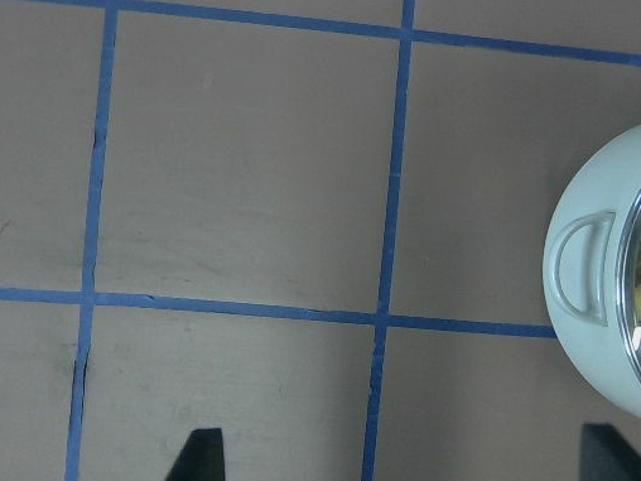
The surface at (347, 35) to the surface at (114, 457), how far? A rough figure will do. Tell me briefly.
roughly 39 cm
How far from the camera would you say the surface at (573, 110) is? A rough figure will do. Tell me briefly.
Close to 48 cm.
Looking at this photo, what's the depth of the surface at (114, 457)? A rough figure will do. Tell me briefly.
It's 49 cm away.
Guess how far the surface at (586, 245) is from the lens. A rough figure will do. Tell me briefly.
38 cm, roughly.
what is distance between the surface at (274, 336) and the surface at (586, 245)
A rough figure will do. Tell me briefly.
approx 25 cm
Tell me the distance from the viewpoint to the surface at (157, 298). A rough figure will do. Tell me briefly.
I'd say 48 cm.
